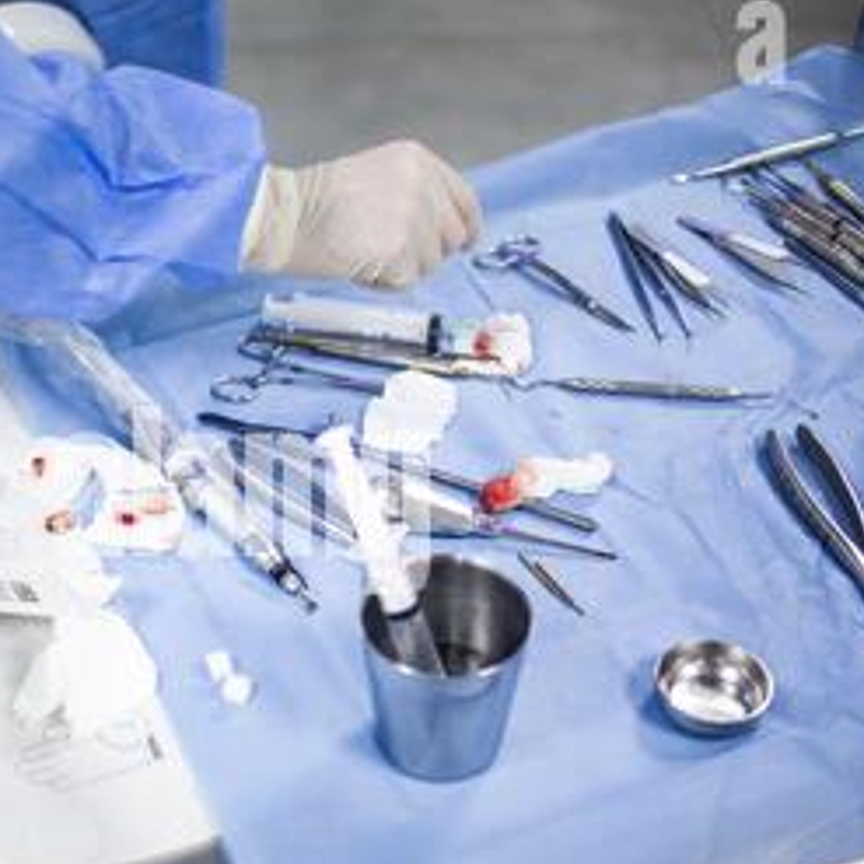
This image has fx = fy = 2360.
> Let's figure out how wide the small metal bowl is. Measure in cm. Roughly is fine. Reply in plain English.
The estimated width of the small metal bowl is 5cm.
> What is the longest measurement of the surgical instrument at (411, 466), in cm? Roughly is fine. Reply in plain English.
Judging from the image, the surgical instrument at (411, 466) is about 19cm long.
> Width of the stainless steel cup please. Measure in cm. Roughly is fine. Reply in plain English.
The width of the stainless steel cup is 6cm.
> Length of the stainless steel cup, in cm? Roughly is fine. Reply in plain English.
From one end to the other, the stainless steel cup is roughly 9cm.
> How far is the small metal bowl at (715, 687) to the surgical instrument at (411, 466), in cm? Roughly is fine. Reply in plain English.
Measured point to point, the small metal bowl at (715, 687) and the surgical instrument at (411, 466) are 19cm apart.
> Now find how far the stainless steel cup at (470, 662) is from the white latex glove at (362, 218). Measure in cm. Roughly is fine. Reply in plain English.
In the real scene, the white latex glove at (362, 218) and the stainless steel cup at (470, 662) are separated by 25cm, point to point.
